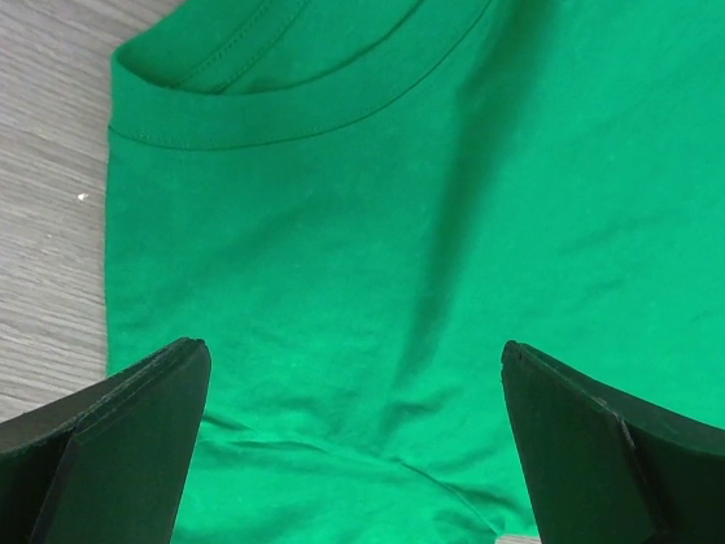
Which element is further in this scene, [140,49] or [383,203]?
[383,203]

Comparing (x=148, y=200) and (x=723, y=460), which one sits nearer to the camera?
(x=723, y=460)

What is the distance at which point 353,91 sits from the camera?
7.20 inches

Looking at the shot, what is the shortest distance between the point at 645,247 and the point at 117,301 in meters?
0.23

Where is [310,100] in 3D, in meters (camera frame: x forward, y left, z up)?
(0.181, 0.018, 0.060)

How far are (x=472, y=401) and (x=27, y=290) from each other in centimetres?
19.6

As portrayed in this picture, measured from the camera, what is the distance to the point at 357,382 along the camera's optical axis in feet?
0.75

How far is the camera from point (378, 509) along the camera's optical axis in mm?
259

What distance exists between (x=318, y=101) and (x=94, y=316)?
11.6cm

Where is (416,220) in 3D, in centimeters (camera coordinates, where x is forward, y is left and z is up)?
(20.7, -2.2, 2.1)

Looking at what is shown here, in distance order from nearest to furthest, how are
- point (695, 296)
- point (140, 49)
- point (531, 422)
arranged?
point (531, 422), point (140, 49), point (695, 296)

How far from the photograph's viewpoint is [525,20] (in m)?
0.19

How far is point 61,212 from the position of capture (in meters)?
0.18

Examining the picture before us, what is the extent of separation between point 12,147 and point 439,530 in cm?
26.3

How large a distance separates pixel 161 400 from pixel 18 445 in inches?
1.70

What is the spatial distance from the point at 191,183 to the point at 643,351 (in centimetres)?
23.6

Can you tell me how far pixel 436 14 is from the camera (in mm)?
180

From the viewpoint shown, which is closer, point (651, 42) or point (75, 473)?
point (75, 473)

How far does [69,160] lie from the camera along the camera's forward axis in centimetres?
17.3

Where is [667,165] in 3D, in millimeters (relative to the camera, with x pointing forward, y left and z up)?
(226, -136, 47)

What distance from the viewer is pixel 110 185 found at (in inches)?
6.80

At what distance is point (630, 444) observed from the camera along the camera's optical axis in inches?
3.08

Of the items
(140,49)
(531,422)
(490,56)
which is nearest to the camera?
(531,422)
